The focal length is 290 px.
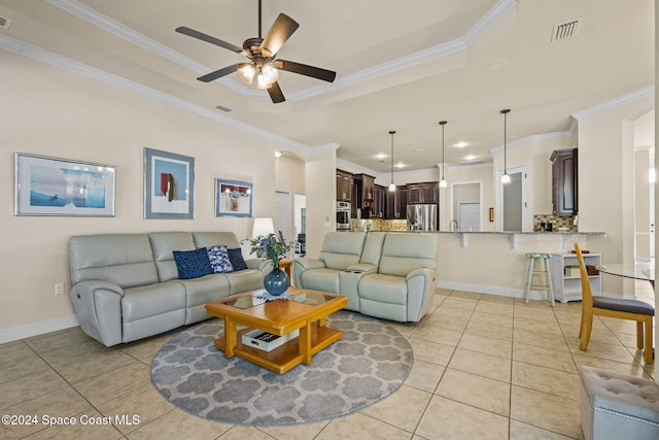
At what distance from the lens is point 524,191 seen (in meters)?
5.95

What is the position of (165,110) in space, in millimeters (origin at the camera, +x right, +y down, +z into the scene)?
(-2293, -1524, 4035)

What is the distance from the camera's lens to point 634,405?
1276mm

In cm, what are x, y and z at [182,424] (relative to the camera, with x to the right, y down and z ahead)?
(-86, 119, 169)

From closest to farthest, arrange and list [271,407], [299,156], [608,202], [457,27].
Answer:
1. [271,407]
2. [457,27]
3. [608,202]
4. [299,156]

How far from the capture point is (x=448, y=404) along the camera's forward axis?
74.4 inches

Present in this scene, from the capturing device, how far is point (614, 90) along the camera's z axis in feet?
12.3

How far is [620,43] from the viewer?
2758 mm

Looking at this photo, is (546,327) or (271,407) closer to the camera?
(271,407)

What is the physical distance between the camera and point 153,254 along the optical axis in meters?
3.52

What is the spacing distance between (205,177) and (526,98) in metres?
4.83

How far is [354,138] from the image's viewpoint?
5930mm

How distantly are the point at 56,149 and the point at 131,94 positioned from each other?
1.11 m

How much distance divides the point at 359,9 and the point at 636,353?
3.93 metres

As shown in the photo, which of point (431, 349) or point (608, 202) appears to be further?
point (608, 202)

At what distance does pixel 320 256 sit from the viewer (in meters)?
4.62

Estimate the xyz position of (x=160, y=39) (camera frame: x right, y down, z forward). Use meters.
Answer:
(-1.77, -1.89, 3.03)

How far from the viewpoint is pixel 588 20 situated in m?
2.44

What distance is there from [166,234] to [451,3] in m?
3.96

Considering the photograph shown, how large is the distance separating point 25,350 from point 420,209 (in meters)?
8.40

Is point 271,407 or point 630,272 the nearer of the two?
point 271,407

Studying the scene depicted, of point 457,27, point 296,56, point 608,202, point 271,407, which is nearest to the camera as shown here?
point 271,407

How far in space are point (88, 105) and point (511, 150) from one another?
739 centimetres
